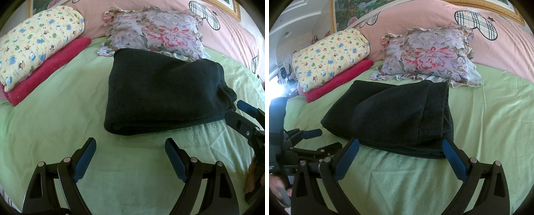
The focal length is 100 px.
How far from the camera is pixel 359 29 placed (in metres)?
0.501

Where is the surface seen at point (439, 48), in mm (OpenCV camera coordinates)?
(139, -213, 295)

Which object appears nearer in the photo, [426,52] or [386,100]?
[386,100]

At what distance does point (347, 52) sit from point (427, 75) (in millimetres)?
492

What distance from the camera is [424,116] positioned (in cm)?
14.2

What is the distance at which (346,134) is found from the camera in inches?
5.99

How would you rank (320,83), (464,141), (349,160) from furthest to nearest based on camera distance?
(320,83)
(464,141)
(349,160)

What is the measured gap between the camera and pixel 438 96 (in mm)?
157

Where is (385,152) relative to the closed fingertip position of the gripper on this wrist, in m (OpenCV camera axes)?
(-0.026, 0.038, 0.032)

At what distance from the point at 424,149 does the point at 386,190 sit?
8.2 centimetres

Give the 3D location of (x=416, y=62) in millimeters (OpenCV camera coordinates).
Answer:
(58, -165, 335)

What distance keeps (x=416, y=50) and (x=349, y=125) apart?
0.341 m

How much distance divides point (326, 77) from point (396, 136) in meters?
0.530

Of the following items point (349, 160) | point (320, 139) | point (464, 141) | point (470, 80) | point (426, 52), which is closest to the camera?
point (349, 160)

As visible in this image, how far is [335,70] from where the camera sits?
44.8 centimetres

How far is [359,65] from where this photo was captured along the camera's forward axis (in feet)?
1.780

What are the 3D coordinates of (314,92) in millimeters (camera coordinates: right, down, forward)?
(-450, -87, 389)

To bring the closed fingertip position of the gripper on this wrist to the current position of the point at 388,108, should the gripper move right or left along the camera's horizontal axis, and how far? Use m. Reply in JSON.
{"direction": "left", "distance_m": 0.020}

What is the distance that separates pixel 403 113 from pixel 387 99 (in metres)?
0.039

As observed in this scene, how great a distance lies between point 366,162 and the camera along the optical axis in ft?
0.479

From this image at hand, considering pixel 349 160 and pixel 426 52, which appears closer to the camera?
pixel 349 160

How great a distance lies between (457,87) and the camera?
0.904 ft

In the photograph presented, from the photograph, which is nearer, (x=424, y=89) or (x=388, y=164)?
(x=388, y=164)

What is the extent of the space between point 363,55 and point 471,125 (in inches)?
26.55

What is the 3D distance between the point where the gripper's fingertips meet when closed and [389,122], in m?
0.030

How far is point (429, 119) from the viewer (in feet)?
0.446

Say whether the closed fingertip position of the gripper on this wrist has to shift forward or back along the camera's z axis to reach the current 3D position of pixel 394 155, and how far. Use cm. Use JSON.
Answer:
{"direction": "forward", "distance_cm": 2.7}
